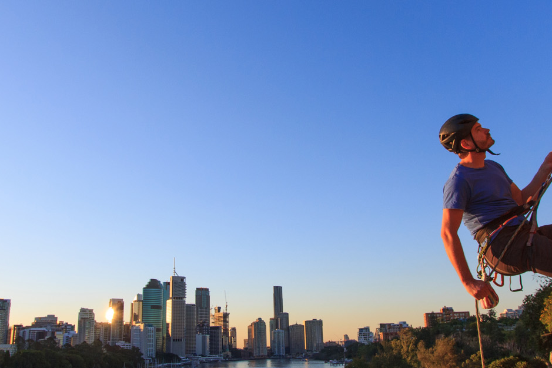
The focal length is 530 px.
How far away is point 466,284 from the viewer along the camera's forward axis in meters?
4.53

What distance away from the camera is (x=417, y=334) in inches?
2904

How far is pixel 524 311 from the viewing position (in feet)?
136

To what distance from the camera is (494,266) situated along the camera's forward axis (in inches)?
178

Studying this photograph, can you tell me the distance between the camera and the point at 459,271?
4.49m

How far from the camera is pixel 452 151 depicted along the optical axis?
15.7 ft

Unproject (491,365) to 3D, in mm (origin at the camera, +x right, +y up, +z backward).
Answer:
(12732, -10782, -30736)

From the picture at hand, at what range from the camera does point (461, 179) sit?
4.55 metres

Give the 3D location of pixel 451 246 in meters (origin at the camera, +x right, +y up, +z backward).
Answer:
(1.49, -0.54, -4.47)

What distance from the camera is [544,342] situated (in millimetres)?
32163

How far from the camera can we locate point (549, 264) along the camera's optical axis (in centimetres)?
419

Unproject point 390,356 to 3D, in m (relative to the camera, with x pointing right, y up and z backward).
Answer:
(12.49, -18.87, -56.50)
